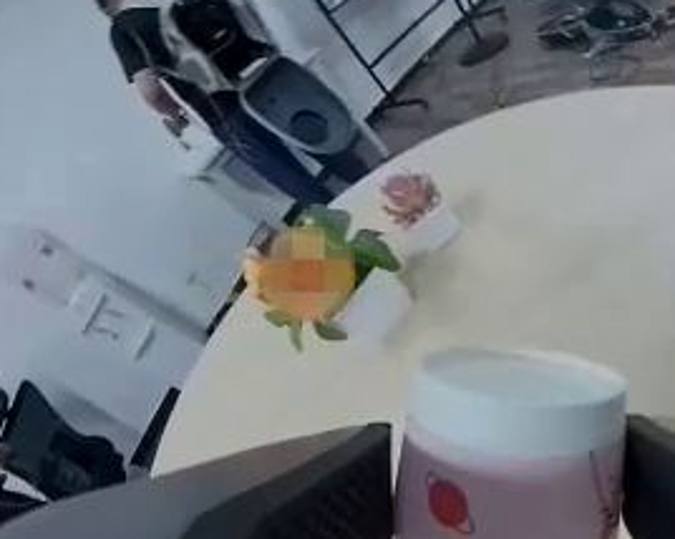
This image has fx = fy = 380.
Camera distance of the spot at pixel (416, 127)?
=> The spot at pixel (416, 127) sits about 226.7 centimeters away.
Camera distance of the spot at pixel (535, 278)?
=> The spot at pixel (535, 278) sits about 27.8 centimeters away.
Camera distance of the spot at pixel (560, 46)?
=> The spot at pixel (560, 46) sits about 174.6 centimeters away.
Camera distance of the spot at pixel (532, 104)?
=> The spot at pixel (532, 104) sits about 39.6 centimeters away.
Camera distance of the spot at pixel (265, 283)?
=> The spot at pixel (265, 283) sits about 29.3 centimeters away.
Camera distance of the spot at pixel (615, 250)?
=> The spot at pixel (615, 250) sits about 23.3 centimeters away.
